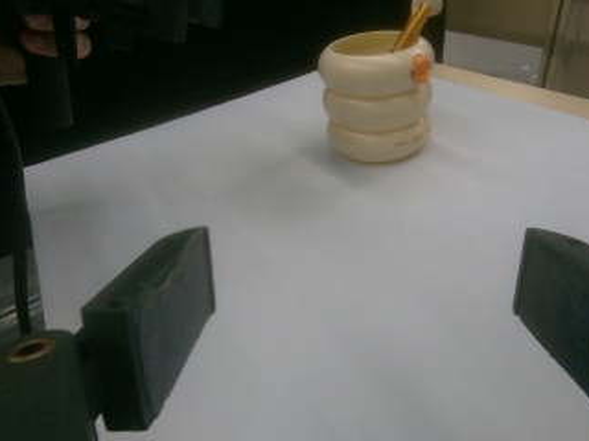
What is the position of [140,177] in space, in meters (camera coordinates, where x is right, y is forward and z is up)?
(-0.156, 0.423, 0.044)

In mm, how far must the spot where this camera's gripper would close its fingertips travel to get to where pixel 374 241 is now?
185

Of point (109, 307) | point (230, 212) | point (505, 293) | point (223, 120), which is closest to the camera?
point (109, 307)

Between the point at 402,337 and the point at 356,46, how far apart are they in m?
0.28

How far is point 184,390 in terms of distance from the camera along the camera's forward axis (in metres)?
0.22

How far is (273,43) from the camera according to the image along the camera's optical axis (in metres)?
0.57

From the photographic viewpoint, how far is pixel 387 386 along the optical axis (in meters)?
0.20

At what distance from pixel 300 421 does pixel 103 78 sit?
46.3 centimetres

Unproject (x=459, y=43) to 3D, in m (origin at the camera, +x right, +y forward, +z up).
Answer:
(0.929, 2.176, 1.001)

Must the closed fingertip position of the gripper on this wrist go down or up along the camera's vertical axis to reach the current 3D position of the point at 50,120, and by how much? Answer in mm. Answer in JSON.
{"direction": "up", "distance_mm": 84}

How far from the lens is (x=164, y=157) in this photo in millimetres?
452

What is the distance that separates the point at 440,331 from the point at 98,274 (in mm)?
249

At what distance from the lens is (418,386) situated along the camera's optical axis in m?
0.20

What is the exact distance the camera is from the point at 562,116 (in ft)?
1.29

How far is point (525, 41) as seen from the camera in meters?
1.47

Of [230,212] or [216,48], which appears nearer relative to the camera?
[230,212]

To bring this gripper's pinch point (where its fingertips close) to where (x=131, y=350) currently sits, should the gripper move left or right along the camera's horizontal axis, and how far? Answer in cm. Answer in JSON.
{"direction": "left", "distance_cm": 4.5}

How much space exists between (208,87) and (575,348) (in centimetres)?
55.4

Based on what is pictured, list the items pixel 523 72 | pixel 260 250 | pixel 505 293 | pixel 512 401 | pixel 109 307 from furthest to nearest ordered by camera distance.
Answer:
pixel 523 72, pixel 260 250, pixel 505 293, pixel 512 401, pixel 109 307

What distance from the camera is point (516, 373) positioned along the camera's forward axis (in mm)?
195

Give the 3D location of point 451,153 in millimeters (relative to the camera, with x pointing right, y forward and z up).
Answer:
(150, 369, 64)

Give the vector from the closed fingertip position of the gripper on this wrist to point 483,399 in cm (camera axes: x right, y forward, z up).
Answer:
(7.4, 7.7, -8.2)

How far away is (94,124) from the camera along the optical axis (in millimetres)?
512

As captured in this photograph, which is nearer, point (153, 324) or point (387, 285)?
point (153, 324)

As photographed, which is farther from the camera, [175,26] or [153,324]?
[175,26]

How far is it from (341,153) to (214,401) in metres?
0.25

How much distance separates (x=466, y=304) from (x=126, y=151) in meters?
0.41
